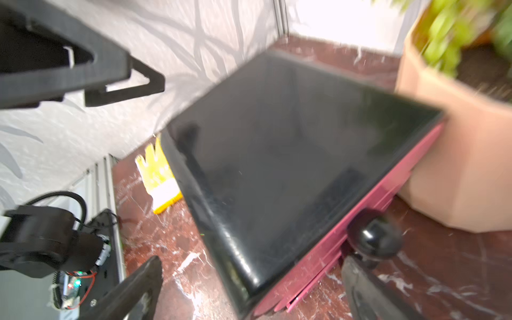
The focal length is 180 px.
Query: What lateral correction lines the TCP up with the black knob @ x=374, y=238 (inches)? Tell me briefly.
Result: Close to 2.9 inches right.
